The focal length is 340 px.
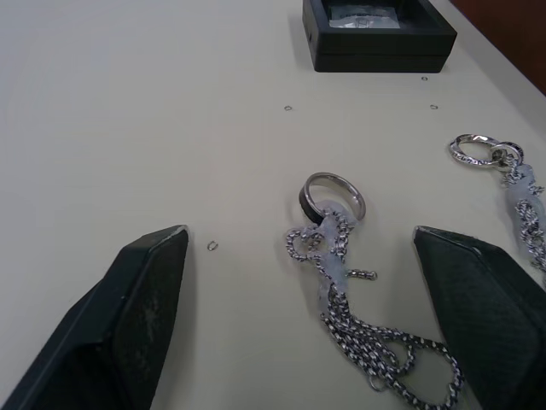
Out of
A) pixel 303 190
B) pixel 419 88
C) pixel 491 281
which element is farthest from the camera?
pixel 419 88

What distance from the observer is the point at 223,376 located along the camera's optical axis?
0.260 feet

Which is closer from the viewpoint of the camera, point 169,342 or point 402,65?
point 169,342

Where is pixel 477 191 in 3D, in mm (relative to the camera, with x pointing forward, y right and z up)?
(118, 72, 4)

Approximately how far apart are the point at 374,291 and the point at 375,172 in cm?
4.8

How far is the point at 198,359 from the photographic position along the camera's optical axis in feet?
0.267

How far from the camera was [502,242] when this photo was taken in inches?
4.14

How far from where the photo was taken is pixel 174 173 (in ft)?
0.394

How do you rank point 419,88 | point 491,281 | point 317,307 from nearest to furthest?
point 491,281 < point 317,307 < point 419,88

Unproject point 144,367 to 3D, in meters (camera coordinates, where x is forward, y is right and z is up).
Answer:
(0.065, -0.025, -0.032)

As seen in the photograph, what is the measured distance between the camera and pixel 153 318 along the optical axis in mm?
71

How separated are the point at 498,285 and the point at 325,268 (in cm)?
4.1

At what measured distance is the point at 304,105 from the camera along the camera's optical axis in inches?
5.90

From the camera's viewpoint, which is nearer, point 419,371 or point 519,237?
point 419,371

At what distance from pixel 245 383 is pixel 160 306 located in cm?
2.7

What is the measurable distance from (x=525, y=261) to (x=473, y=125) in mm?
66

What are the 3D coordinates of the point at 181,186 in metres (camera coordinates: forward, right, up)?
(0.116, -0.032, 0.006)

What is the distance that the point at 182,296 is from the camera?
9.2cm

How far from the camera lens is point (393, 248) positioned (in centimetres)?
10.3

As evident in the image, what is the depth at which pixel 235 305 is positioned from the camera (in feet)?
0.296

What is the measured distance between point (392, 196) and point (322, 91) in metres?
0.068

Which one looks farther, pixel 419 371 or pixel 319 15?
pixel 319 15

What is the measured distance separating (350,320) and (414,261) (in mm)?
29
